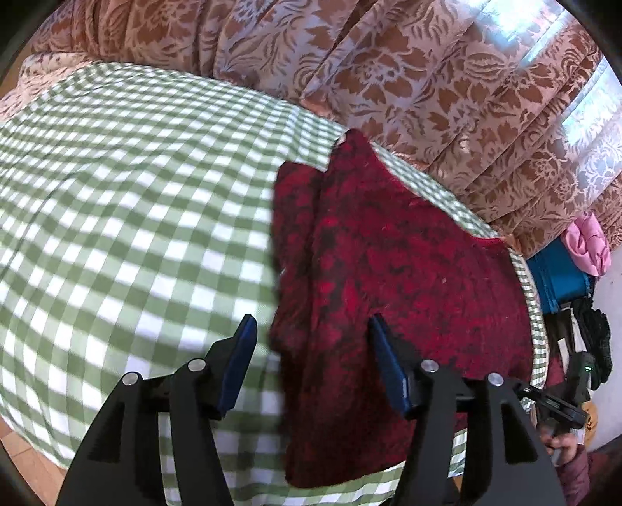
As the crow flies, the green-and-white checked tablecloth at <117, 214> to point <268, 202> is 14cm.
The green-and-white checked tablecloth at <117, 214> is at a depth of 14cm.
The scene depth at point <379, 394> is 10cm.
Measured from the camera, point <295, 319> sits behind point <355, 399> by 3cm.
Point <268, 202> appears at a camera distance of 21cm.
The distance from point <295, 319> to point <476, 218> is 67cm.
Measured point to point, point <416, 130> and point <379, 394> are 56cm apart.
